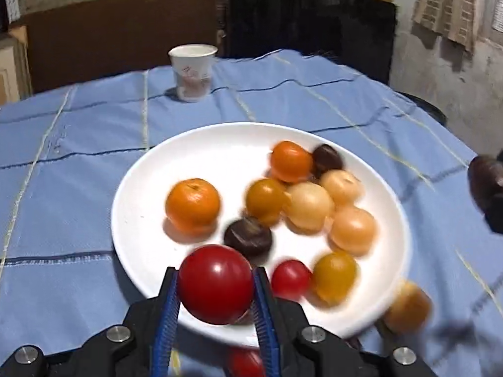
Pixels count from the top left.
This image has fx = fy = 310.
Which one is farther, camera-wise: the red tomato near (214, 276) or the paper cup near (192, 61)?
the paper cup

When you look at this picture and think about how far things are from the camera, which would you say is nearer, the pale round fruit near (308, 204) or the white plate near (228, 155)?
the pale round fruit

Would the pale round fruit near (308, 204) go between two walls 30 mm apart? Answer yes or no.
no

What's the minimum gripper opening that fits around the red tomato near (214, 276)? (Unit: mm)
28 mm

